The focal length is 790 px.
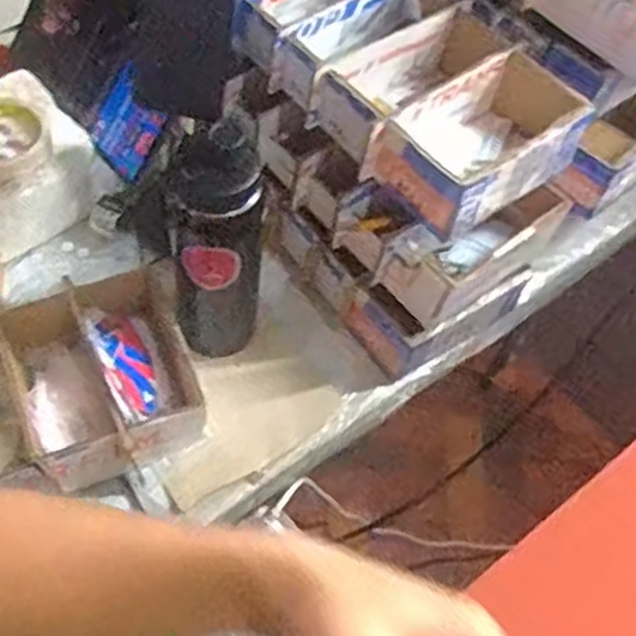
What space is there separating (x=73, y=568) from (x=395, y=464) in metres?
1.311

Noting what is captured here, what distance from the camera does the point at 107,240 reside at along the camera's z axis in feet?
2.783

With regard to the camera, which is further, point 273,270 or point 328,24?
point 273,270

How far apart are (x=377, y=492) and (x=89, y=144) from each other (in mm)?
1080

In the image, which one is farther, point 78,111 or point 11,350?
point 78,111

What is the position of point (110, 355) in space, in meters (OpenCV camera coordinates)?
(-0.187, 0.033, 0.703)

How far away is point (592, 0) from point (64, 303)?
53.5cm

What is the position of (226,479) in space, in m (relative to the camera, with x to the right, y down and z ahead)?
(-0.083, 0.144, 0.726)

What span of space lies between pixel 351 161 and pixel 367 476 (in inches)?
39.95

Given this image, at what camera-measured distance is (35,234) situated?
32.05 inches

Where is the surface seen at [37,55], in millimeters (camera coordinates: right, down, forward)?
(-313, -294, 832)

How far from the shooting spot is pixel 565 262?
0.898 meters

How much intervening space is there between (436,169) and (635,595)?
0.327 m

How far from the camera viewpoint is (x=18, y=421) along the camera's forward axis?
26.49 inches

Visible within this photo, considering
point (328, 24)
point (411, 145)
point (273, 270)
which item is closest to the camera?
point (411, 145)

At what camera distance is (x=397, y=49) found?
725mm

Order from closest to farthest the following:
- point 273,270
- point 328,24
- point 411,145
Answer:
point 411,145
point 328,24
point 273,270

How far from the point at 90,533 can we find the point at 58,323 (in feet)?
1.310

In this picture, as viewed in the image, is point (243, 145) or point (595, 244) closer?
point (243, 145)

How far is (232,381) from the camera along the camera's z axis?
2.562ft

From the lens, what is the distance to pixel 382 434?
5.386ft

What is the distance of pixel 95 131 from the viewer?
2.598 ft

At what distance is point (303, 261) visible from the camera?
0.821 meters
